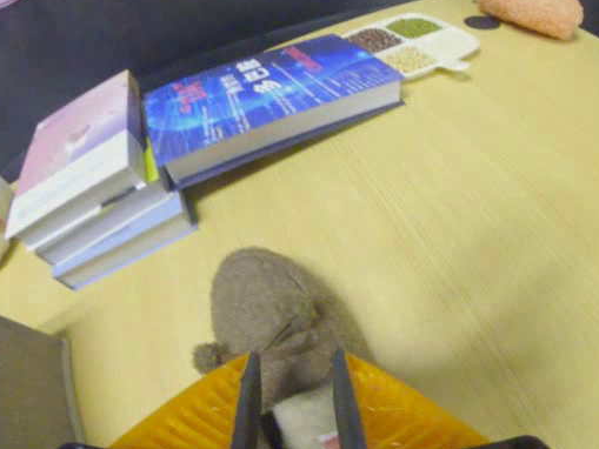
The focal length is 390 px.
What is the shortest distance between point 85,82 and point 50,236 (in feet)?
1.612

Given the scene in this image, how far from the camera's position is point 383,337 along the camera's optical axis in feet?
0.869

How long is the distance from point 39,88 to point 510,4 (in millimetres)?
846

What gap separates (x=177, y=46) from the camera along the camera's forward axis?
2.120ft

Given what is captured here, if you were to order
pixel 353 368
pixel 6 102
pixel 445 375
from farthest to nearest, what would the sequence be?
pixel 6 102
pixel 445 375
pixel 353 368

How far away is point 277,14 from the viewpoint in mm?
648

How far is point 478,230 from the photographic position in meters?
0.294

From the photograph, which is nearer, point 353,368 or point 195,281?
point 353,368

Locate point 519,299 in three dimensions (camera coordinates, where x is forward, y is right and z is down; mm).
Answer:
(250, 164, 65)

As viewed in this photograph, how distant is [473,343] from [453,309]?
3.4cm

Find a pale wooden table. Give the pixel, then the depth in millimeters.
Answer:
[539, 247], 269 millimeters

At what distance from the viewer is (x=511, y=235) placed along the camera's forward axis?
283mm

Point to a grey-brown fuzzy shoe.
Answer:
(274, 312)

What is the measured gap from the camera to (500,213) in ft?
0.974

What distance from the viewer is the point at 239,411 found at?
10.1 cm

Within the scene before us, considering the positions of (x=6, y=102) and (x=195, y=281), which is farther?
(x=6, y=102)

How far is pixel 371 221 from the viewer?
1.075 ft

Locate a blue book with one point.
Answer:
[268, 100]

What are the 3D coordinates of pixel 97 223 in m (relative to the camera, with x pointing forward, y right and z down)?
(0.341, -0.197, 0.000)

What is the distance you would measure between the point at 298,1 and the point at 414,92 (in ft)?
1.349

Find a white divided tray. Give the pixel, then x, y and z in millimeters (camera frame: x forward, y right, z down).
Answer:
[451, 45], at (432, 201, -272)
